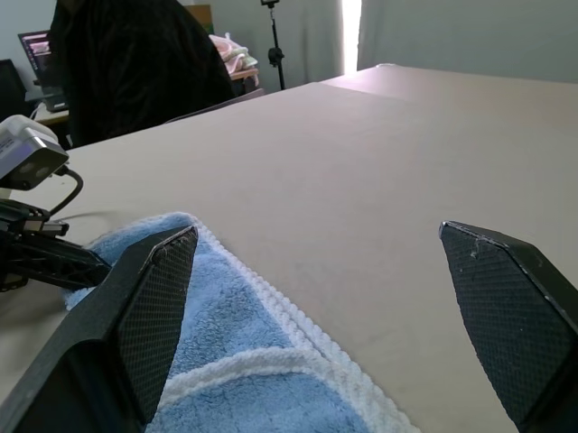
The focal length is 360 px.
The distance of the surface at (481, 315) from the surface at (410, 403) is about 4 inches.
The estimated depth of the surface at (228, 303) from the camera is 8 inches.
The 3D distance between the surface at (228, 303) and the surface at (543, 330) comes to 6 inches.
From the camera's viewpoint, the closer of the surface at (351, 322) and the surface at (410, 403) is the surface at (410, 403).
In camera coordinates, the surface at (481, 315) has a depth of 3 inches.
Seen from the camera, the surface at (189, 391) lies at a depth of 6 inches.
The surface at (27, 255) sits 9 inches from the camera.
